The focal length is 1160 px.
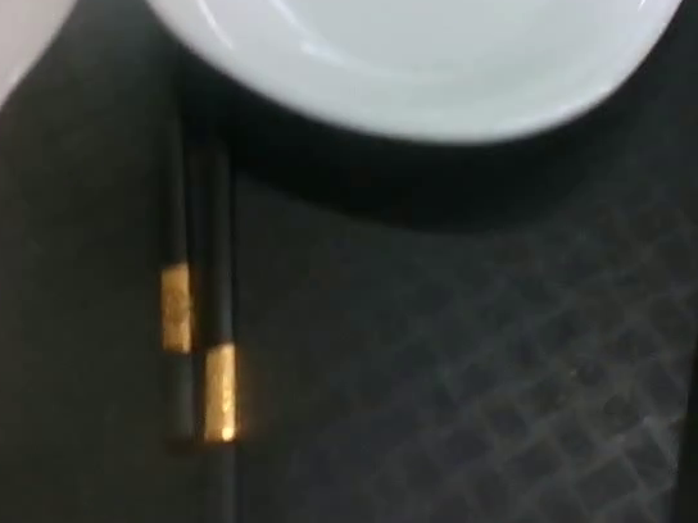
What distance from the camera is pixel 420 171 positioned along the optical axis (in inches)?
11.81

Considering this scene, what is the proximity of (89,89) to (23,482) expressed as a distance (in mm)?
106

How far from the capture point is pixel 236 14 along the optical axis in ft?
0.961

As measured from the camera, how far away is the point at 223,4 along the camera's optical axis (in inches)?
11.55

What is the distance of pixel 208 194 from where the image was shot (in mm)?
300

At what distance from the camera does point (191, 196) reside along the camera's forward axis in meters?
0.300

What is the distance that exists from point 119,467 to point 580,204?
0.129 meters

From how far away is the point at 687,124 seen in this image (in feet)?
0.993

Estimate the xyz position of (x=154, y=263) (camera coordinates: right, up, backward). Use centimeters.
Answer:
(-4.8, 0.0, -29.3)

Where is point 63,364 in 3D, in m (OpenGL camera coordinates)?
(-0.067, -0.024, -0.282)

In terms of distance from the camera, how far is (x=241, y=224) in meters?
0.296

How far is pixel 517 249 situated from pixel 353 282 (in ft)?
0.138

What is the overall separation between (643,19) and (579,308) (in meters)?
0.072

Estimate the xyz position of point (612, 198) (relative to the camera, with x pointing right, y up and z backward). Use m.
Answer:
(0.068, 0.016, -0.294)

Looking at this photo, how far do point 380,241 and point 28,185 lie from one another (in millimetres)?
91

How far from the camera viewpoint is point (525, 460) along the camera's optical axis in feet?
0.875

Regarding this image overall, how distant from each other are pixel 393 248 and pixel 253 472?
0.214 feet

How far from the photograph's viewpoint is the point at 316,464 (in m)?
0.269
